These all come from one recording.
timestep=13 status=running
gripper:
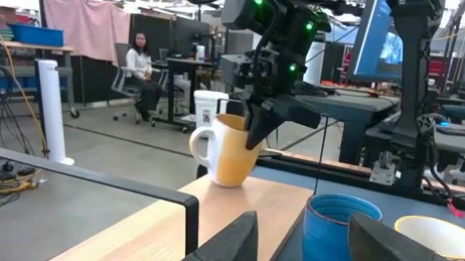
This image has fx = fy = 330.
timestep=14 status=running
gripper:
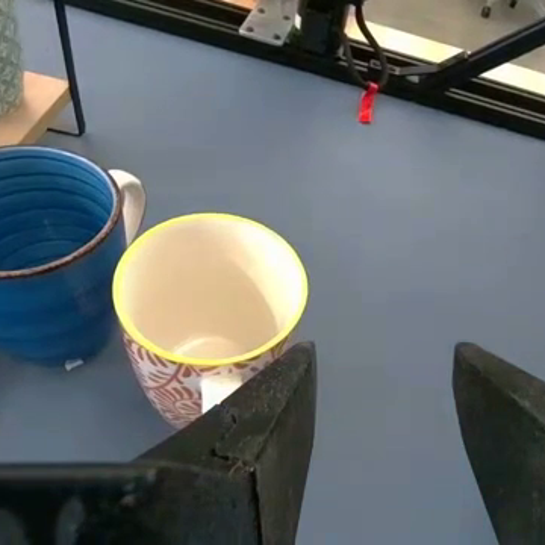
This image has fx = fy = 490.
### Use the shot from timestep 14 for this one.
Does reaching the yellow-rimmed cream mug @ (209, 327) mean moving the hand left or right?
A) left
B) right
A

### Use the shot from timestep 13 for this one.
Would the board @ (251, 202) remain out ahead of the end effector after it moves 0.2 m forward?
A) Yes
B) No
A

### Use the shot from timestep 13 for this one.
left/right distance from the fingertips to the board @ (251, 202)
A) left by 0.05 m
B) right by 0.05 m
A

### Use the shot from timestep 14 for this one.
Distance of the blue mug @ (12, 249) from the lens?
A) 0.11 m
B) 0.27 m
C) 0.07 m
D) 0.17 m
B

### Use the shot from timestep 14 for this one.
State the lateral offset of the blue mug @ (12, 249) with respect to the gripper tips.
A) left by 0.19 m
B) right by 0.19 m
A

